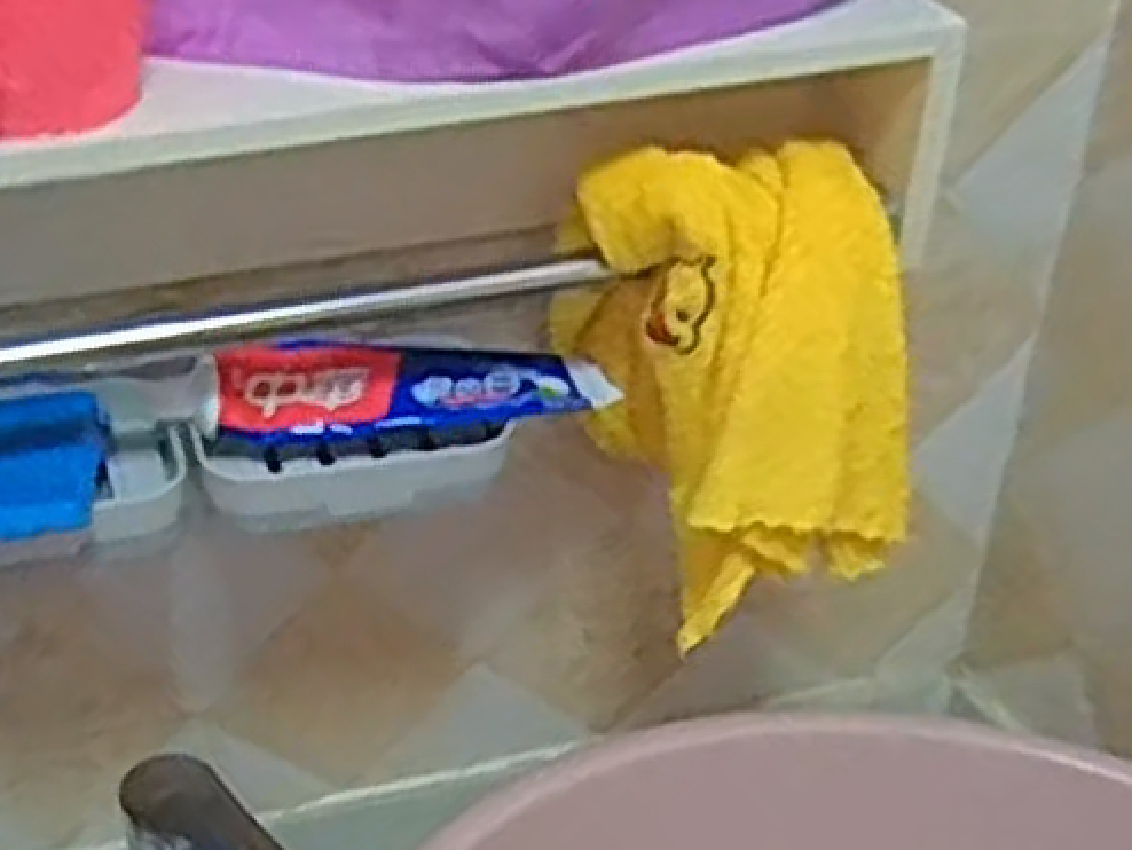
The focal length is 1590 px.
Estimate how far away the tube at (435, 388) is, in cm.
64.9
